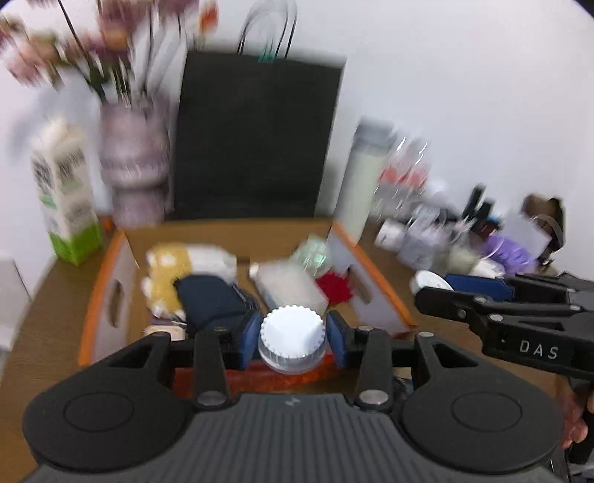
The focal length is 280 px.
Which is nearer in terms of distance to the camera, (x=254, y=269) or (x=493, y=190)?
(x=254, y=269)

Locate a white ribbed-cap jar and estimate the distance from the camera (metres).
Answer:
(291,341), 0.127 metres

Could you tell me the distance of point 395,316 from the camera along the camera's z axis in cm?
30.4

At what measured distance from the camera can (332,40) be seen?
1.398 ft

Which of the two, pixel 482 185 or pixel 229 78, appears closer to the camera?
pixel 229 78

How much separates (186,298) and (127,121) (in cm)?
28.5

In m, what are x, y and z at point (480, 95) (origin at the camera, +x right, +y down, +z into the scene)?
(0.507, -0.417, 0.541)

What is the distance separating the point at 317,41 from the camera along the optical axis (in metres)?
0.423

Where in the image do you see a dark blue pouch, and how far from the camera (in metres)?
(211, 301), 0.281 metres

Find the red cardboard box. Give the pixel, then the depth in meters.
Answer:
(107, 293), 0.250 meters

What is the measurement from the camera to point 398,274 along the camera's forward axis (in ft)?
1.580

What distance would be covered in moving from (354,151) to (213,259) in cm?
28.9

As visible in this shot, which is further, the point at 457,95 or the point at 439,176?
the point at 439,176

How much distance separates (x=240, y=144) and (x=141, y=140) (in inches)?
6.31

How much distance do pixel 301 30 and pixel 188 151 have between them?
1.033 feet

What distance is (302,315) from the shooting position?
0.454 feet

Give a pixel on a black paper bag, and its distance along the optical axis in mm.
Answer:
(256, 137), 414 mm

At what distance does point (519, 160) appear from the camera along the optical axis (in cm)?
69.7

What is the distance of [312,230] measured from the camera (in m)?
0.434

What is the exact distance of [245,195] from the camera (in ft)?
1.530

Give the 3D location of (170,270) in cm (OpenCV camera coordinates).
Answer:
(-14.6, 2.5, 30.3)

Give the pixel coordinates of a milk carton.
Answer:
(65, 200)

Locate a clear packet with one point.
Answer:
(289,284)
